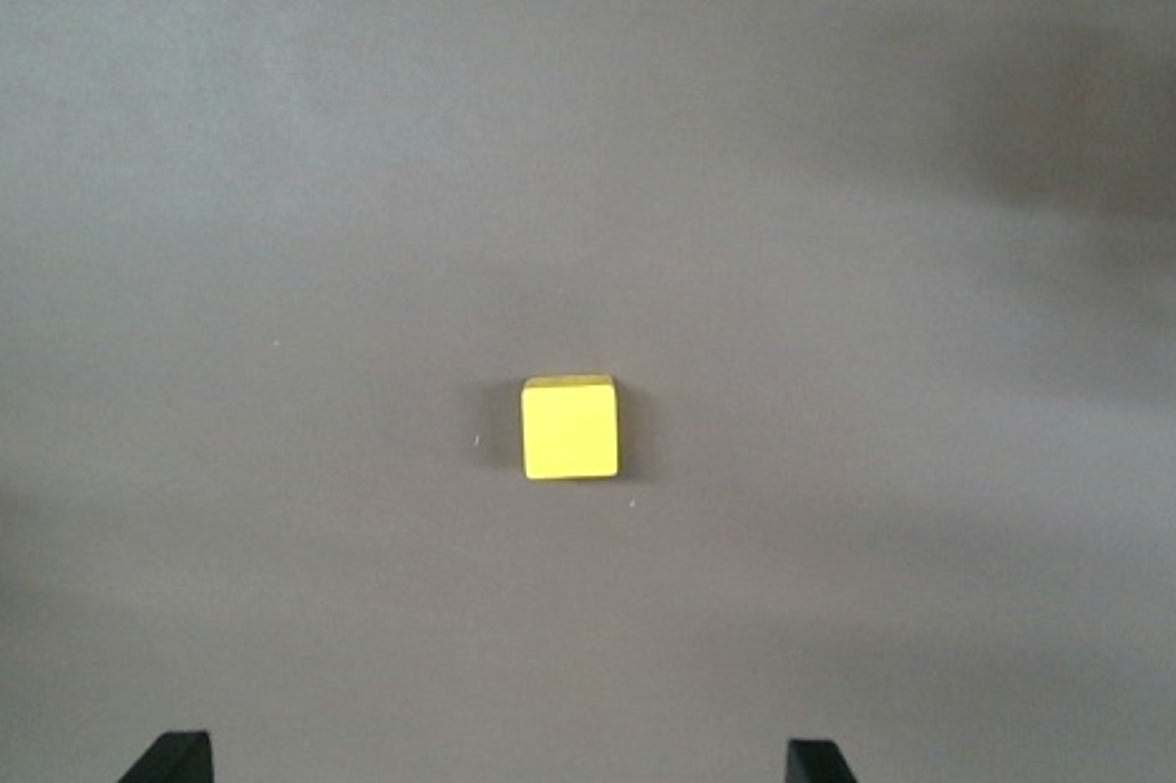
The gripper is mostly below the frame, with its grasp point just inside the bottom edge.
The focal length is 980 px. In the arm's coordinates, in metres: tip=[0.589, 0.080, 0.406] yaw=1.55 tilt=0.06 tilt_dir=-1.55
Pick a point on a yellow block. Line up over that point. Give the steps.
Yellow block: pixel (570, 411)
Spot straight below the gripper: (587, 440)
Error right in the image ≈ -0.008 m
Error up in the image ≈ 0.016 m
Image right, in the arm's axes = (cos(yaw), sin(yaw)) = (cos(1.55), sin(1.55)) = (0.021, 1.000)
Image up, in the arm's axes = (-sin(yaw), cos(yaw)) = (-1.000, 0.021)
Move = error right × image right + error up × image up = -0.008 × (0.021, 1.000) + 0.016 × (-1.000, 0.021) = (-0.016, -0.008) m
Goal = tip + move = (0.589, 0.080) + (-0.016, -0.008) = (0.573, 0.072) m
Distance to move = √((-0.016)² + (-0.008)²) = 0.018 m
Lined up already (within 0.02 m)? 0.018 < 0.02, so yes
